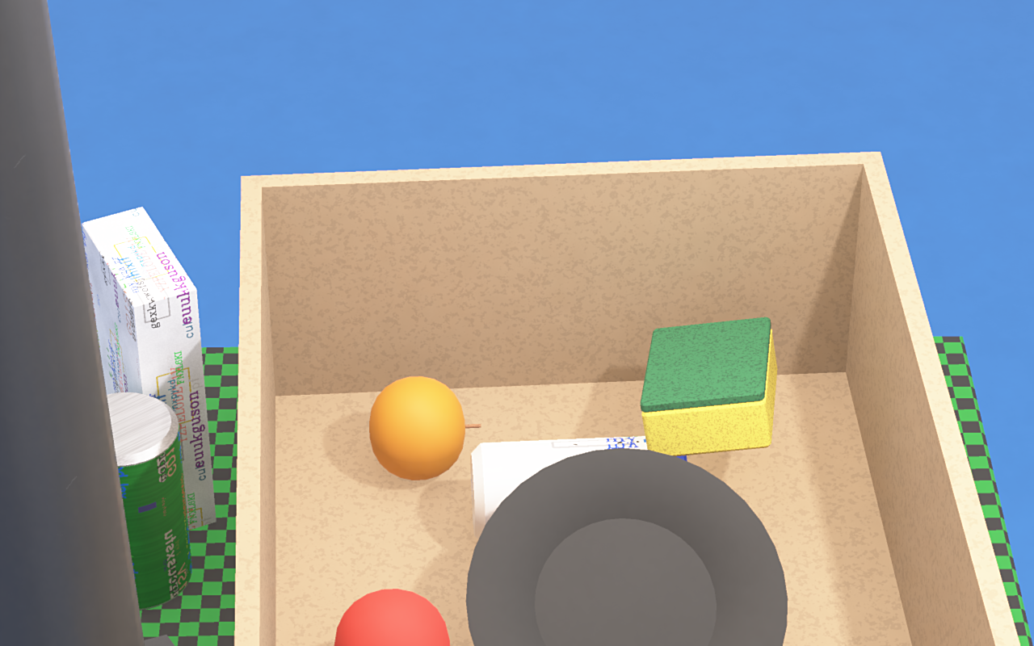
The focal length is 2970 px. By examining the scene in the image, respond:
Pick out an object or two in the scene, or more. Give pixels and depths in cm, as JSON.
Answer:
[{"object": "box", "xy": [152, 337], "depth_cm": 173.9}]

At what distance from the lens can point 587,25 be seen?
3.459 m

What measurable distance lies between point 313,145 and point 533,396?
1.370 metres

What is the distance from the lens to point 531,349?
1928 millimetres

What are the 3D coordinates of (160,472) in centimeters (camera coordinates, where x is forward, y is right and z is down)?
(172.4, -20.7, 8.7)

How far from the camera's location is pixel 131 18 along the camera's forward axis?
11.393 ft

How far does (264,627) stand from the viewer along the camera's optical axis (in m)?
1.594

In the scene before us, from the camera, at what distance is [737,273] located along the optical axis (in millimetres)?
1901

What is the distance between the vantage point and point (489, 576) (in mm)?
1721

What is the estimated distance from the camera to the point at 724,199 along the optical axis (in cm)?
186.4

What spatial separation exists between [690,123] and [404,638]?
5.570 feet

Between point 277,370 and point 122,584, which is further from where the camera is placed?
point 277,370

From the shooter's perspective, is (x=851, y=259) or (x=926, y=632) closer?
(x=926, y=632)

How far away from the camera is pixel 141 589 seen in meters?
1.768

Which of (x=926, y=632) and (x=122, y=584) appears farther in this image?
(x=926, y=632)

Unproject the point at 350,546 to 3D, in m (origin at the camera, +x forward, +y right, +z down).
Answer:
(1.824, -0.102, 0.137)

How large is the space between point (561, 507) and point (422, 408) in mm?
136

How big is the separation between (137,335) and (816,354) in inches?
18.46
